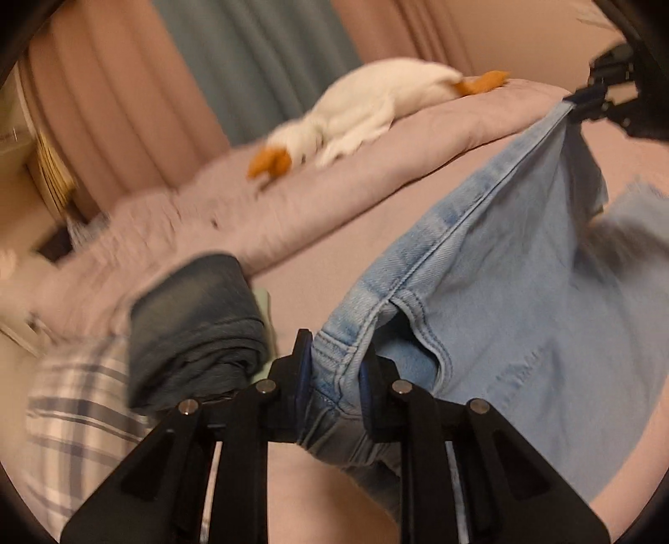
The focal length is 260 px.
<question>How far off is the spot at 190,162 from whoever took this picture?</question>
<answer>947 mm</answer>
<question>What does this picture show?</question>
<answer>A gripper is holding light blue denim by its waistband over a pink bed, with a second gripper holding another part of it, and folded clothes and a white plush bird with an orange beak lie nearby.</answer>
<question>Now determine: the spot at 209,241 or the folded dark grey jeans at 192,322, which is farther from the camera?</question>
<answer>The spot at 209,241</answer>
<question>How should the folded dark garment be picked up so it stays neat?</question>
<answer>Support it from underneath and keep it level so that it doesn't unfold.</answer>
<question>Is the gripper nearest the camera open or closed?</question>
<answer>Partly open, around some fabric</answer>
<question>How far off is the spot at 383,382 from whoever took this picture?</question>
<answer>82 mm</answer>
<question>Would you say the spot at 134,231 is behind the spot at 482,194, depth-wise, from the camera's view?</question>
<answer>Yes</answer>
